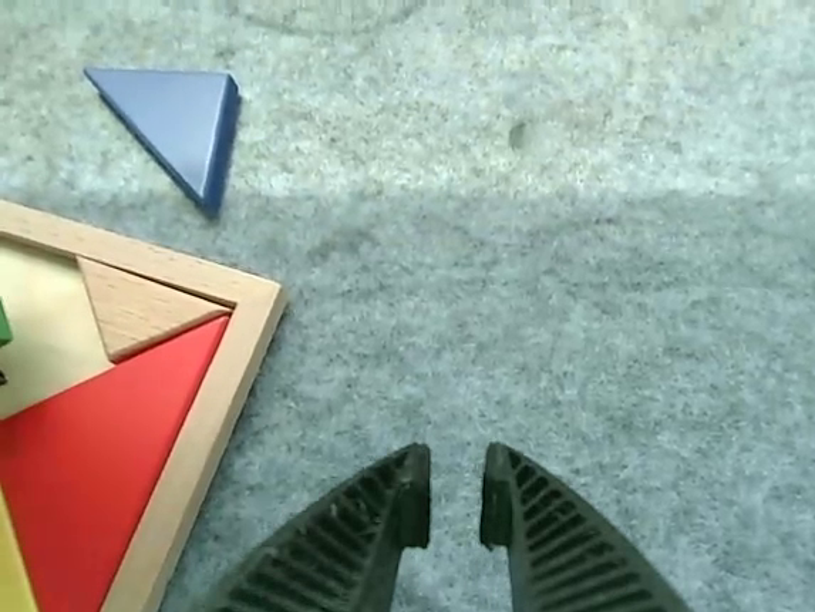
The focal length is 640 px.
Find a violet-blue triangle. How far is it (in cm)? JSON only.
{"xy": [172, 115], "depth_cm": 19.7}
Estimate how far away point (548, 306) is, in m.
0.19
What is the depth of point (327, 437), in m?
0.17
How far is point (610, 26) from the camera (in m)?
0.22
